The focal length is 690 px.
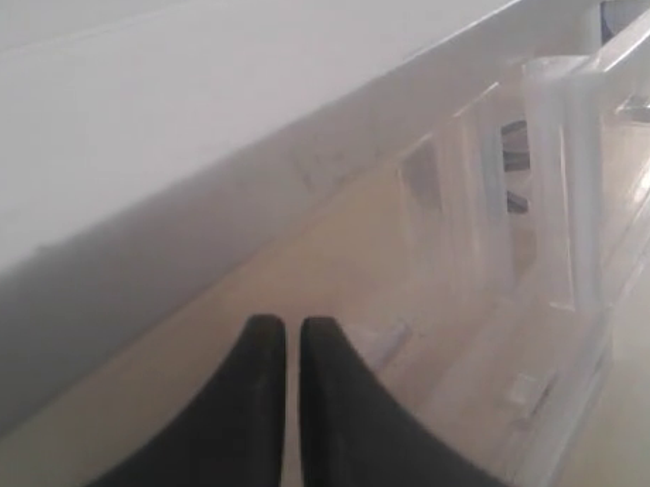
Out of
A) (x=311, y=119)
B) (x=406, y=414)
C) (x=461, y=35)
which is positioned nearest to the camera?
(x=406, y=414)

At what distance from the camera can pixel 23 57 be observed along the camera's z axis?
0.970 feet

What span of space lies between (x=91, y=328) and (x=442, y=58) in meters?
0.116

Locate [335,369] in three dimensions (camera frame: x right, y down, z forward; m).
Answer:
(0.001, 0.017, 0.093)

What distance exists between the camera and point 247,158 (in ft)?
0.379

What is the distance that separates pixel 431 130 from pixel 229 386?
10.2 cm

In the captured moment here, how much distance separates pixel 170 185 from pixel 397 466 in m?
0.054

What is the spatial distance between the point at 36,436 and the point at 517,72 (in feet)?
0.571

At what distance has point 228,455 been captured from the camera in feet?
0.239

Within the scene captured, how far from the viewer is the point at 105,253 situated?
0.305 ft

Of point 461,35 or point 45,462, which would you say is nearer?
point 45,462

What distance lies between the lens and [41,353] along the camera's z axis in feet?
0.284

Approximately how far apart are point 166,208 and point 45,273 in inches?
0.82

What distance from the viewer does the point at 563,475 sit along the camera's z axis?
13.91 inches

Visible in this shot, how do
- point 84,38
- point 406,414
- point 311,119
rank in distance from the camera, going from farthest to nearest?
point 84,38 → point 311,119 → point 406,414

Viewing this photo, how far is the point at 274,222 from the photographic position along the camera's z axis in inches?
4.83

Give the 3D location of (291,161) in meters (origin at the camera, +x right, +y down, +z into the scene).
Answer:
(-0.006, -0.015, 0.126)

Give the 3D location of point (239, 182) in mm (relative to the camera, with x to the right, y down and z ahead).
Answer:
(-14, -10, 114)

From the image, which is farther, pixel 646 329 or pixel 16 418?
pixel 646 329

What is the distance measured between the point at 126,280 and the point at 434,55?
10.4 cm

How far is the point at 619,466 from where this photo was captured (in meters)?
0.355

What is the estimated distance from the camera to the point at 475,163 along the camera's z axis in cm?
21.1

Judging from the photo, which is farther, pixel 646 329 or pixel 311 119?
pixel 646 329
